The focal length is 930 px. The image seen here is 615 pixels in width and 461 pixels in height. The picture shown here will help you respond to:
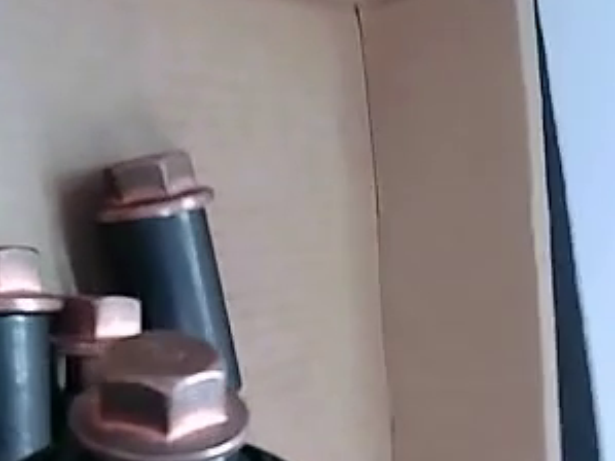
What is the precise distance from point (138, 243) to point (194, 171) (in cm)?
2.1

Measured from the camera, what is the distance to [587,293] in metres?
0.319

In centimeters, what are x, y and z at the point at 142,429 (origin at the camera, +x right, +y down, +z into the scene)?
(-2.0, 2.4, 11.1)

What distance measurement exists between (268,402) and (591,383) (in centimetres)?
15.3

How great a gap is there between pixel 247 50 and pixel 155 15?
0.099 feet

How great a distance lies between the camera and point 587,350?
0.328 m

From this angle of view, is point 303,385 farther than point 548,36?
No

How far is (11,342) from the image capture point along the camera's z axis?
0.151 meters

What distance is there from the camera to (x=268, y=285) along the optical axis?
227 millimetres

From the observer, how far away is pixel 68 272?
179 millimetres

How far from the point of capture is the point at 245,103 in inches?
8.85

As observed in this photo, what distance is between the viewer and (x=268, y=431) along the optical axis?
223 mm

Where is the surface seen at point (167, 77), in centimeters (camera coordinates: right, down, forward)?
(-3.1, -3.3, 20.5)

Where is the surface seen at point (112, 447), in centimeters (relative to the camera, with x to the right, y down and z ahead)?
(-2.3, 2.6, 10.9)

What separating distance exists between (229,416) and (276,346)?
0.111 meters

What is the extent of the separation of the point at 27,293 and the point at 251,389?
8.0cm

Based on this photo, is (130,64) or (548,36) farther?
(548,36)

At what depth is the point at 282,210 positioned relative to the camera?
0.764 ft

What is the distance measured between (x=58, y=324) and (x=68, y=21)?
6.1 centimetres

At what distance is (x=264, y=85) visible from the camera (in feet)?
0.757
